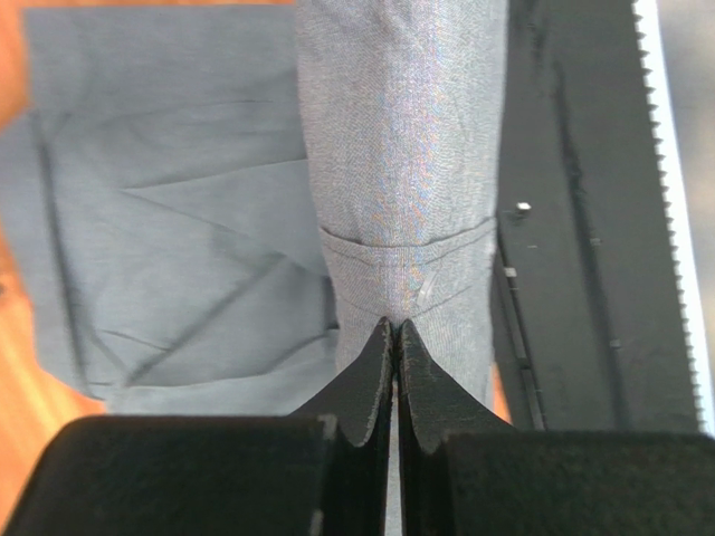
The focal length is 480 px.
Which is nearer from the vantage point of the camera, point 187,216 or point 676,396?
point 187,216

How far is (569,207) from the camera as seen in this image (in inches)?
12.11

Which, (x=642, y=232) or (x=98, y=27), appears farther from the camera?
(x=642, y=232)

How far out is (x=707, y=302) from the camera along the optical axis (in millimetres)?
322

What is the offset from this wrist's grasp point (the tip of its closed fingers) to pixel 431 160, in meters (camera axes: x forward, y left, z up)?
(0.011, -0.013, 0.056)

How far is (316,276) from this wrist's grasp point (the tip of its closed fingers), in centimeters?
17.0

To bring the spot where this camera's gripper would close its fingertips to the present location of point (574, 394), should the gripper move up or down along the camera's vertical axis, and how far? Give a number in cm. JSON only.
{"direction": "down", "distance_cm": 7.3}

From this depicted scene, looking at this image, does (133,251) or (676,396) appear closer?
(133,251)

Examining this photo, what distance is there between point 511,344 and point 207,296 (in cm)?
20.6

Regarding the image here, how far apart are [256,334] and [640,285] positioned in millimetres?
264

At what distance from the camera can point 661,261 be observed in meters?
0.315

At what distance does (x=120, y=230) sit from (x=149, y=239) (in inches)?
0.65

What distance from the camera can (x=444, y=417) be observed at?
7.7cm

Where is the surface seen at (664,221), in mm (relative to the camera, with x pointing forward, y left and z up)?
(309, -208, 32)

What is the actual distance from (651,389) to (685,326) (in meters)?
0.052

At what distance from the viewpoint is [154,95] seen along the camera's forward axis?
0.930 ft

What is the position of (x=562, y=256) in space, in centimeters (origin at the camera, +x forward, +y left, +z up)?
(31.5, -13.9, 0.8)

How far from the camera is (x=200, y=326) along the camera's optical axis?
1.041ft

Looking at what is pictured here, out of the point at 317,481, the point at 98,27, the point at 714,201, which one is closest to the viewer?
the point at 317,481

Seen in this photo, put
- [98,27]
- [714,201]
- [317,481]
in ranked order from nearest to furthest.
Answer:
[317,481]
[98,27]
[714,201]

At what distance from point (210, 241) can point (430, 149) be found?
0.609 feet

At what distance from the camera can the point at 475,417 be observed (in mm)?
78

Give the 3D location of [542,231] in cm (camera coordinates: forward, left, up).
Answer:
(31.1, -12.3, 2.4)

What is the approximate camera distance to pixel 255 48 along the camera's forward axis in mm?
284

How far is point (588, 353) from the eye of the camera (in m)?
0.329

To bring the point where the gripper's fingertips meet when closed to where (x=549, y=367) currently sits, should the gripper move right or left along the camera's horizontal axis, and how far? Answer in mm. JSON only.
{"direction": "right", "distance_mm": 125}

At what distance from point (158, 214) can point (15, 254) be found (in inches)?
3.55
